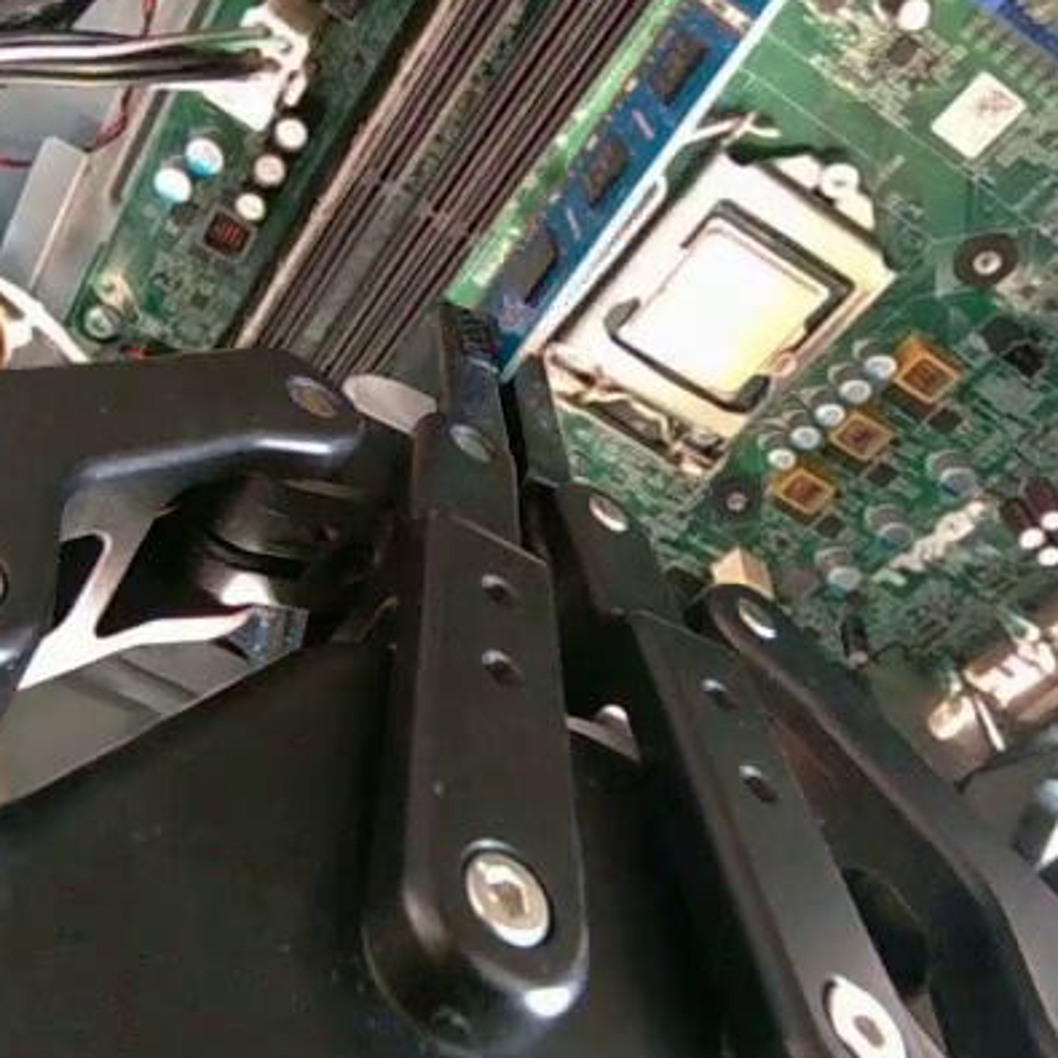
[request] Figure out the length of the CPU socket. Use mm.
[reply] 65
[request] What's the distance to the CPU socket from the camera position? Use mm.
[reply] 216
